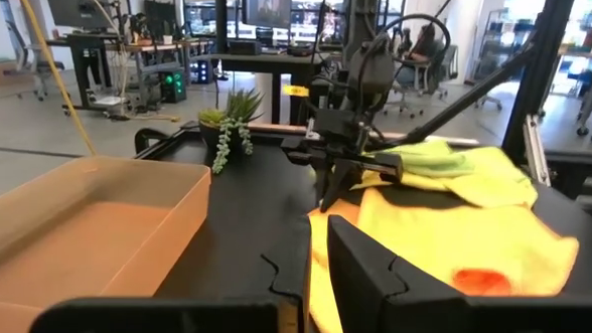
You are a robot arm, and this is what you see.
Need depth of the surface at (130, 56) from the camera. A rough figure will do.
4.3 metres
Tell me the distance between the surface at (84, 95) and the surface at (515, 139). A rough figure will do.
4.7 metres
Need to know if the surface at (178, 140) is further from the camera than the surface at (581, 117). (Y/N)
N
